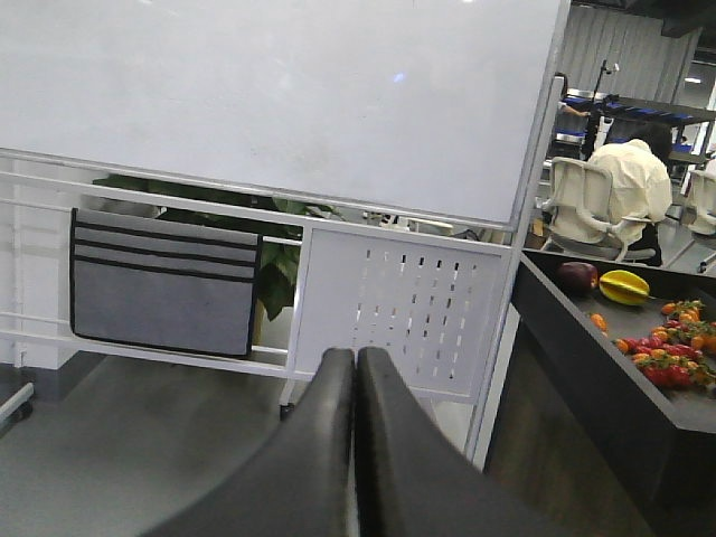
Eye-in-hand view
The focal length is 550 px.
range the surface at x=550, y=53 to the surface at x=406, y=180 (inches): 14.6
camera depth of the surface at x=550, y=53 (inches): 42.9
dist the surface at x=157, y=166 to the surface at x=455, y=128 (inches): 24.6
